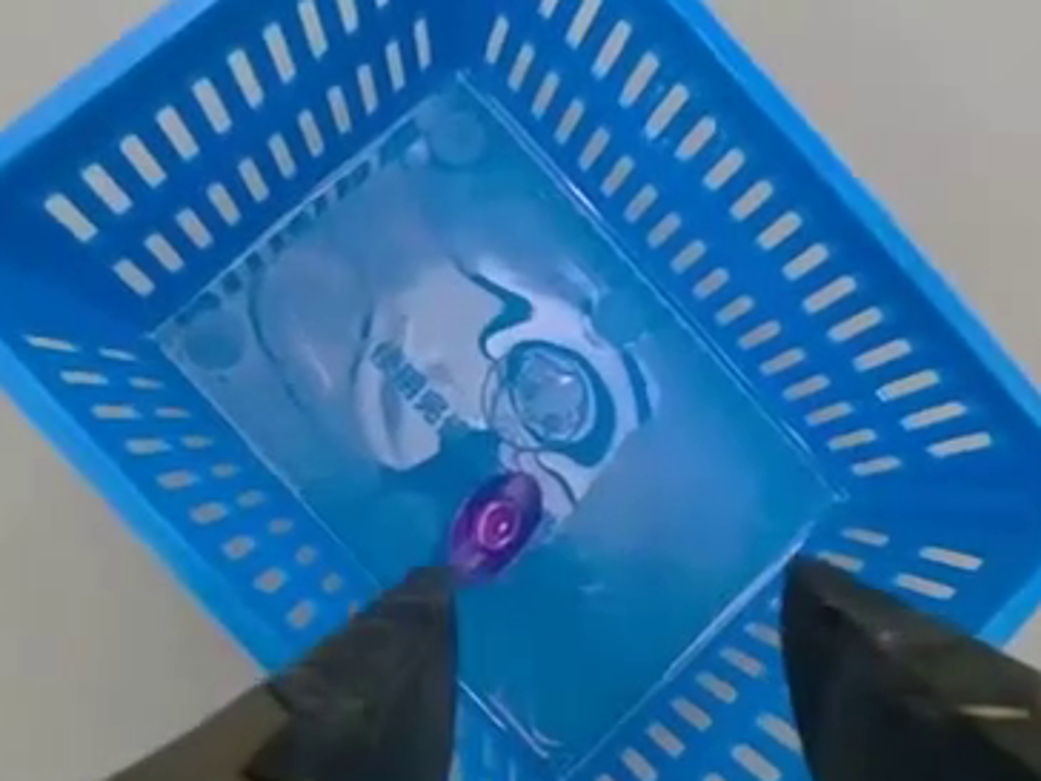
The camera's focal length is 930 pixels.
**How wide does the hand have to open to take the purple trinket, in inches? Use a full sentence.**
The width of the purple trinket is 0.6 inches.

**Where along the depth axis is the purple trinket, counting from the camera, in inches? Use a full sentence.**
From the lens, the purple trinket is about 7.4 inches away.

